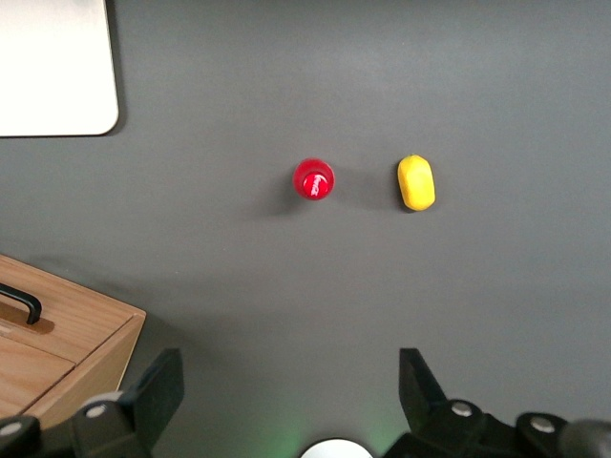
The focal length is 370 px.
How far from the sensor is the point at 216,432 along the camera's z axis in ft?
2.104

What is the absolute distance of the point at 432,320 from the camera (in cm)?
61.3

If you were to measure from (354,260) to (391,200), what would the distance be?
110mm

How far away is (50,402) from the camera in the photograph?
1.250ft

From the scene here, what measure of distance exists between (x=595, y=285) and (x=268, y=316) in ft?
1.797

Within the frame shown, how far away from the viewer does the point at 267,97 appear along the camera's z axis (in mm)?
536

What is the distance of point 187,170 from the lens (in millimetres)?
552

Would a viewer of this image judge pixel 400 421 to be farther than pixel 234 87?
Yes

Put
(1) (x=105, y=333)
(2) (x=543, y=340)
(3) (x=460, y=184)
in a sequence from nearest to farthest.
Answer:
(1) (x=105, y=333)
(3) (x=460, y=184)
(2) (x=543, y=340)

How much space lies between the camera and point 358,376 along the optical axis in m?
0.629

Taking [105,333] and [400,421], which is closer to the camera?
[105,333]

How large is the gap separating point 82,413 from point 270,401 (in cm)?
59.1

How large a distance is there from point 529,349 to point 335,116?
51.5 cm

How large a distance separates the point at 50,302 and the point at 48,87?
1.011 feet

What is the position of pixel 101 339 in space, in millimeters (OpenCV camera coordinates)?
(-279, 147, 490)

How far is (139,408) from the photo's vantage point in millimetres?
108

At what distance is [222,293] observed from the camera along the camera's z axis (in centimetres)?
59.1

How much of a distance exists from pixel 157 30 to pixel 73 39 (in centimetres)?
11.8

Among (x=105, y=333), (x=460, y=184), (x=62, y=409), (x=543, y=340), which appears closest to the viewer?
(x=62, y=409)

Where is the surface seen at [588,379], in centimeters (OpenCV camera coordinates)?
(49.5, 26.6, 64.7)

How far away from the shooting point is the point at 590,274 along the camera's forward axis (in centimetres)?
60.6

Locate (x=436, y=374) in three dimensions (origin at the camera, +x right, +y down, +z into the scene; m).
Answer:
(0.220, 0.251, 0.633)

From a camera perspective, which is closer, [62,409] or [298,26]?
[62,409]
